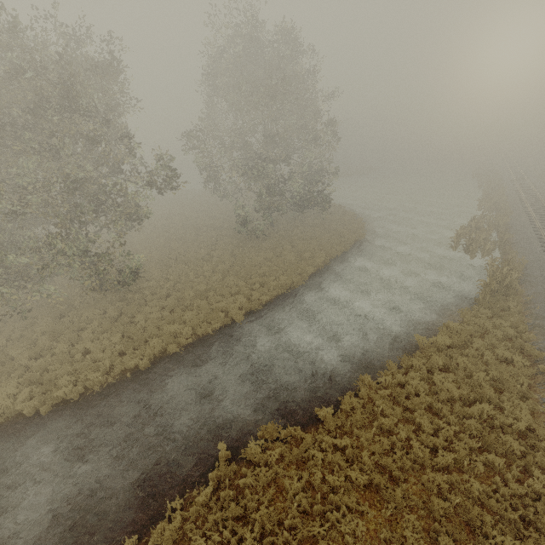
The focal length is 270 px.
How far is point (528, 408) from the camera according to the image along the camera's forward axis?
963cm

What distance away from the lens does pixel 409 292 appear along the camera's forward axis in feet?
57.5

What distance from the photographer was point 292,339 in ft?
46.3

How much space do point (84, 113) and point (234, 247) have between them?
14495 mm

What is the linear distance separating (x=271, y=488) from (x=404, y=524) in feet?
11.3

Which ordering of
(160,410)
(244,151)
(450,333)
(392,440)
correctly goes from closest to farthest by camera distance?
1. (392,440)
2. (160,410)
3. (450,333)
4. (244,151)

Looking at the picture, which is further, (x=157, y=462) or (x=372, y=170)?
(x=372, y=170)

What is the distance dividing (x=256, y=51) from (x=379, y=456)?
25223 millimetres

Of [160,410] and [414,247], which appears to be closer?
[160,410]

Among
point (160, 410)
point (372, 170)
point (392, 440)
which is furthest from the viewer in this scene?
point (372, 170)

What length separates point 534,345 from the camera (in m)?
12.1

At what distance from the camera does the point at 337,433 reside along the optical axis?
9.48 meters

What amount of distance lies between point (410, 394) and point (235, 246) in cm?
1796

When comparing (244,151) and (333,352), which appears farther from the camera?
(244,151)

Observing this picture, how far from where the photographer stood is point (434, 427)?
30.3 ft

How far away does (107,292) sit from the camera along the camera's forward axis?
19141 mm

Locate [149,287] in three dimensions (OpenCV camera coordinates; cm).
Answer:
(-859, 104, 1902)

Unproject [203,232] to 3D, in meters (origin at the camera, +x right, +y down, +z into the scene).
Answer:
(-7.75, -4.52, 30.44)

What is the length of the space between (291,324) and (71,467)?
10.6 metres

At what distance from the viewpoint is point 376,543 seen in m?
6.84
